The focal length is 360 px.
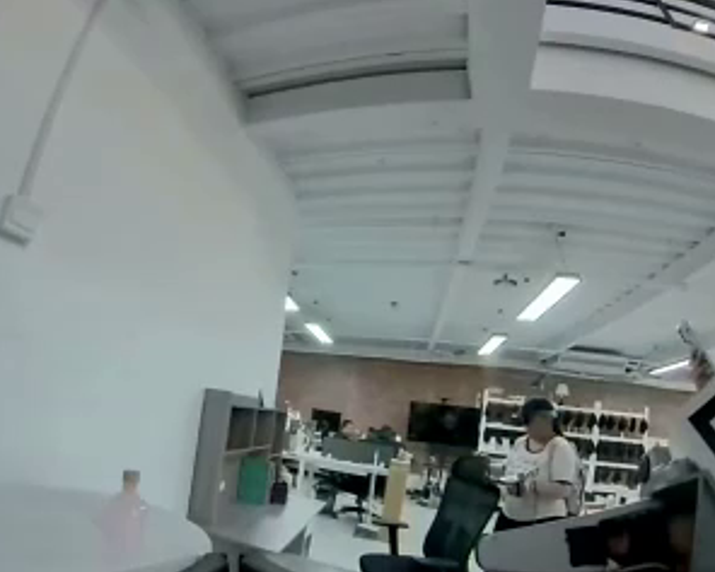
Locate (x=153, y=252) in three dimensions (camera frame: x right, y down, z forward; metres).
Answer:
(-0.648, -0.138, 1.083)

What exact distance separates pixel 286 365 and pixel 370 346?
110.7 cm

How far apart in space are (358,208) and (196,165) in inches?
65.93

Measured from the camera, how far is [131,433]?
2.987ft

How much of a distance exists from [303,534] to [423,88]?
2231 millimetres

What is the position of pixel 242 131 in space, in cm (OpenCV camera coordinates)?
(-53.5, -81.3, 181.6)

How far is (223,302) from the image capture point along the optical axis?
1.57 m

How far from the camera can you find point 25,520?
30.4 cm

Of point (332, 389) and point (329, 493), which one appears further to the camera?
point (332, 389)

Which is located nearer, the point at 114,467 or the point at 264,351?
the point at 114,467

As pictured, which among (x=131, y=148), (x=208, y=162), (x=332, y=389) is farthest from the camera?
(x=332, y=389)

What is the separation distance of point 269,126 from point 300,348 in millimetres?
3184

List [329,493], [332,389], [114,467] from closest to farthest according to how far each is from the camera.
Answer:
[114,467]
[329,493]
[332,389]

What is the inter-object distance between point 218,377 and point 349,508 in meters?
3.20

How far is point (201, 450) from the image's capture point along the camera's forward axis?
1.29m

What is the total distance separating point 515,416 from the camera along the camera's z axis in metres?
5.15

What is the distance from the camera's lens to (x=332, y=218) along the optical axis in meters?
3.04

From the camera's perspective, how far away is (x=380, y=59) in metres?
1.67

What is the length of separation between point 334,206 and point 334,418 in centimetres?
281.0

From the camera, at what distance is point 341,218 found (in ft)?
10.01

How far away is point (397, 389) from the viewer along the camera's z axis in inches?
188.38

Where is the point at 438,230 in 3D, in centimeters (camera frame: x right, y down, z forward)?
(65.0, -44.8, 313.6)

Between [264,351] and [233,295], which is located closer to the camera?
[233,295]
